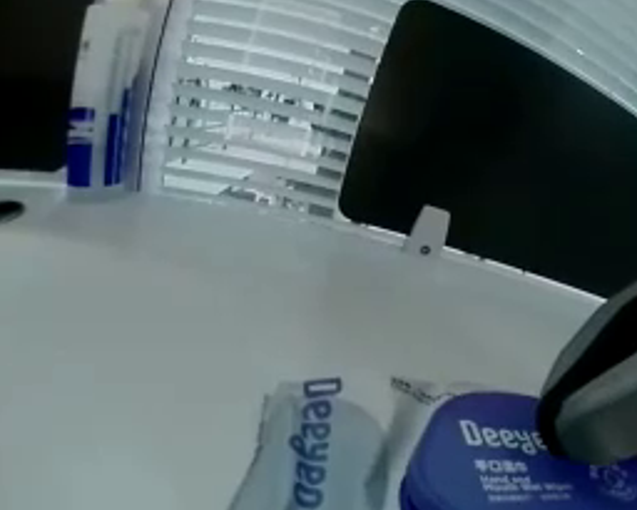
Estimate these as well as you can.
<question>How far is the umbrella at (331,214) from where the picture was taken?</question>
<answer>I can't see the umbrella here.</answer>
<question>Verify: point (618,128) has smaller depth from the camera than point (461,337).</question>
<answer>No.</answer>
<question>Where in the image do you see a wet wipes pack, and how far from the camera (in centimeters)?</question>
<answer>(304,493), 10.8 centimetres</answer>
